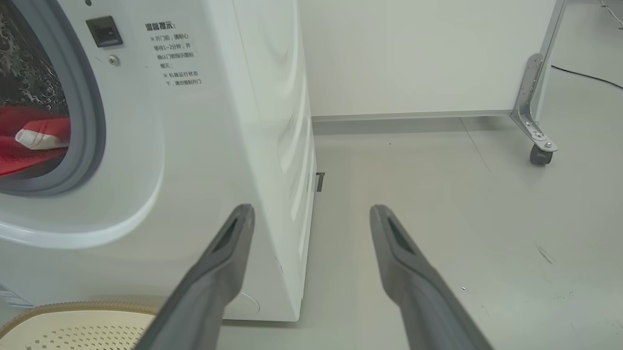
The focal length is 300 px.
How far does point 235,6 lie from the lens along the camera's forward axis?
231 mm

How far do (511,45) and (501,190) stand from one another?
1.191 feet

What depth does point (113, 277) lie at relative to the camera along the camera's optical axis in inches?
15.92

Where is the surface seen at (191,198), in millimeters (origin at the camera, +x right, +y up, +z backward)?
(-123, -24, -296)

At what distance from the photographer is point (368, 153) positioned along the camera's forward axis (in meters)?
0.88

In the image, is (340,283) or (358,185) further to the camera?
(358,185)

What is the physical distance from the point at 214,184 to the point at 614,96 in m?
1.42

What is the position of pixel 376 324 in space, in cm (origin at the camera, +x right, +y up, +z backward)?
(10.7, -24.4, -47.7)

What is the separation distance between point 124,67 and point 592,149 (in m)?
1.08

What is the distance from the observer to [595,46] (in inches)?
56.81

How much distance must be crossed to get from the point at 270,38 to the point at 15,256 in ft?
1.53

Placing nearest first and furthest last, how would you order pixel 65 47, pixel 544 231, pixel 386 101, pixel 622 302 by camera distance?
1. pixel 65 47
2. pixel 622 302
3. pixel 544 231
4. pixel 386 101

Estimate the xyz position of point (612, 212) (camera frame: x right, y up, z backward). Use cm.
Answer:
(64.6, -8.0, -62.8)

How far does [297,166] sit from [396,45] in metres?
0.48

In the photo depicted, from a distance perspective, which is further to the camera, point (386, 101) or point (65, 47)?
point (386, 101)

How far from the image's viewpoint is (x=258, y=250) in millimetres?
344

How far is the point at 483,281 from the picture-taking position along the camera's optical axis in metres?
0.53

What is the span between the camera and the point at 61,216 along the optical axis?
35.7 centimetres

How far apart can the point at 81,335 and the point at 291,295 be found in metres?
0.32

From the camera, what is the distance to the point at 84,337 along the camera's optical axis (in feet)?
1.34

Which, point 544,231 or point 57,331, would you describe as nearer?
point 57,331

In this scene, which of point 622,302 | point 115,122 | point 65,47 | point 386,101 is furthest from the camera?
point 386,101

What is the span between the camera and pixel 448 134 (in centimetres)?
91.7
